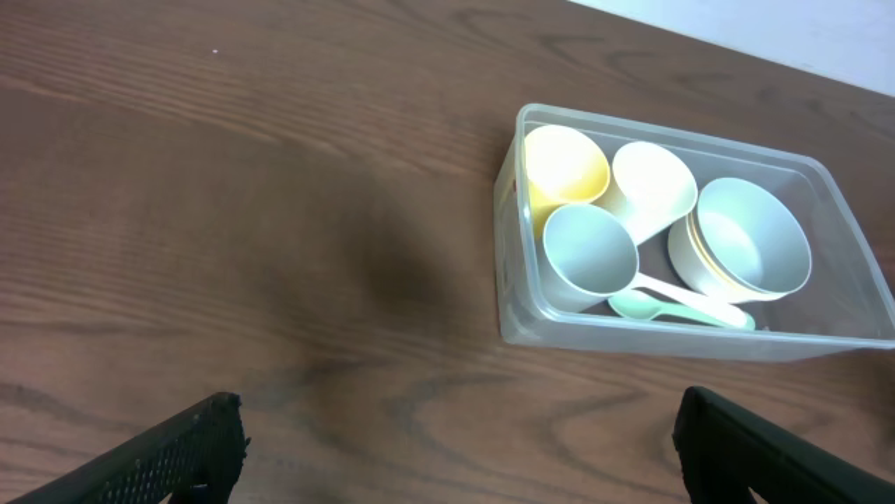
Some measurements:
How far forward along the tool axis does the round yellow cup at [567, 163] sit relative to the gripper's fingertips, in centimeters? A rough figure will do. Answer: 32 centimeters
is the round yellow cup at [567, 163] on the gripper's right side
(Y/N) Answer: Y
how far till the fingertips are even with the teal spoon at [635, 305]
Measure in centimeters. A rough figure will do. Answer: 28 centimeters
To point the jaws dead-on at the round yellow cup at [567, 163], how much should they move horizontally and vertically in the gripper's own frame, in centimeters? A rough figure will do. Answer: 10 centimeters to the right, then 3 centimeters down
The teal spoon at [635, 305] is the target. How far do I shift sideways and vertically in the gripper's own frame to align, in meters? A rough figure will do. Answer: 0.17 meters to the right, then 0.15 meters down
